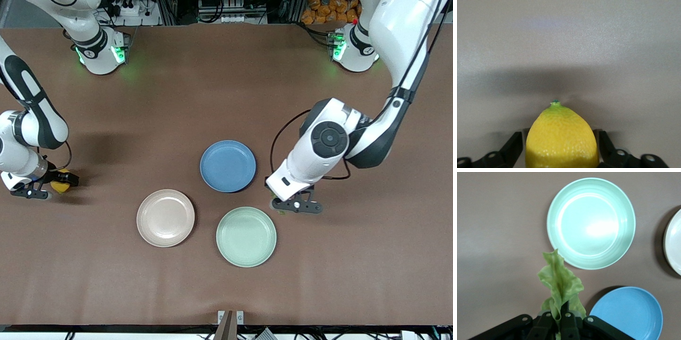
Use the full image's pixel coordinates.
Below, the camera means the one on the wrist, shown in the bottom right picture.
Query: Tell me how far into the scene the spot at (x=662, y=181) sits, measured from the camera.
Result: I'd estimate 33.1 cm.
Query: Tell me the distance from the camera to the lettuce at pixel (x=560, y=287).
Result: Somewhere near 13.5 cm.
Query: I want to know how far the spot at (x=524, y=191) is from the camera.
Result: 29.8 cm from the camera.
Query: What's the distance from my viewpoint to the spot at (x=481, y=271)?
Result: The depth is 30.5 cm.
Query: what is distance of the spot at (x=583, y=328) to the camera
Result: The camera is 10.8 cm from the spot at (x=583, y=328).
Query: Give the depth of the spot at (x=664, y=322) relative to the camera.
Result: Looks like 37.4 cm.
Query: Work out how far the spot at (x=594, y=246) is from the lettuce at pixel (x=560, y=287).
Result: ~20.7 cm
